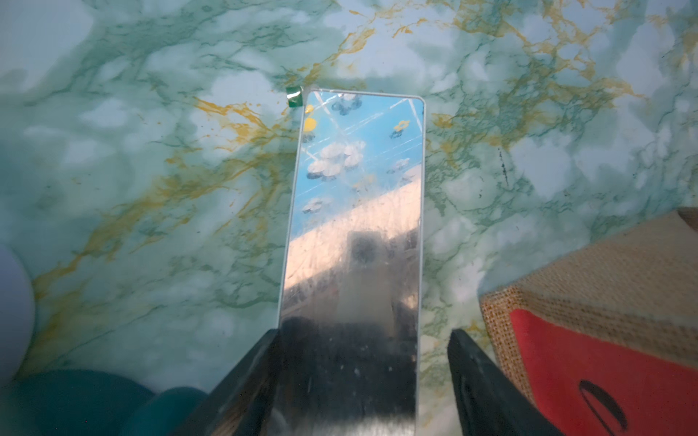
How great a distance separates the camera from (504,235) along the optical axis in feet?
0.494

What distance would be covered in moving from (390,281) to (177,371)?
97 mm

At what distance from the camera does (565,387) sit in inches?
4.48

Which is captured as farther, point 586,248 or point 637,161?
point 637,161

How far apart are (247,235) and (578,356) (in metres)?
0.155

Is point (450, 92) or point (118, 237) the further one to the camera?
point (450, 92)

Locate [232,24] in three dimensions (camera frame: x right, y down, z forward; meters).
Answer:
(-0.069, -0.092, 0.132)

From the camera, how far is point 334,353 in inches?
3.75

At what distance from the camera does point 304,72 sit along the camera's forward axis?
0.137 metres

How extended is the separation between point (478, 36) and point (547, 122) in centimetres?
7.6

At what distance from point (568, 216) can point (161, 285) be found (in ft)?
0.779

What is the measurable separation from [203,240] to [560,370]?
177 millimetres

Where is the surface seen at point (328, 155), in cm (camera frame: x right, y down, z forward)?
(-1.4, -2.1, 10.8)

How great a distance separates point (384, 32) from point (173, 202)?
14.9 cm

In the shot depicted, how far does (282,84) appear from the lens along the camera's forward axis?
0.133 m

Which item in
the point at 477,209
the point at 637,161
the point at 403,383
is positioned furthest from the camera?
the point at 637,161

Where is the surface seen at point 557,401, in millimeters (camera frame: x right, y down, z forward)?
(97, 90, 119)

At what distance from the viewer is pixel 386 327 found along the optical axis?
9.8 centimetres

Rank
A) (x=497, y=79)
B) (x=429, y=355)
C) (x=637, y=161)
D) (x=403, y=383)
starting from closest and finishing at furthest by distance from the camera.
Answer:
(x=403, y=383) → (x=429, y=355) → (x=497, y=79) → (x=637, y=161)

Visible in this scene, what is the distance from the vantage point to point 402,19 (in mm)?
158

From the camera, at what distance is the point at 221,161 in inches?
4.72

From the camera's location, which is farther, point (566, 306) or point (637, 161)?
point (637, 161)

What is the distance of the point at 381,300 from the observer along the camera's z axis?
100mm
